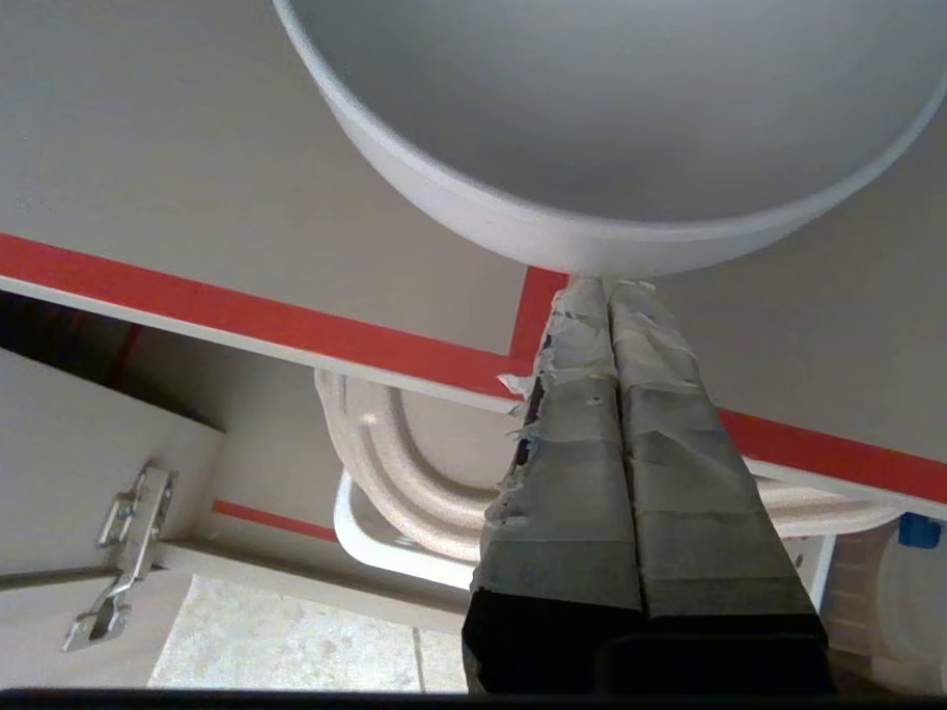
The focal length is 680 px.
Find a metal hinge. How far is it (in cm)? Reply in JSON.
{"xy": [137, 511], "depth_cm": 42.4}
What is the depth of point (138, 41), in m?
0.158
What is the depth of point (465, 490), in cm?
23.7
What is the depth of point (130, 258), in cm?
14.6
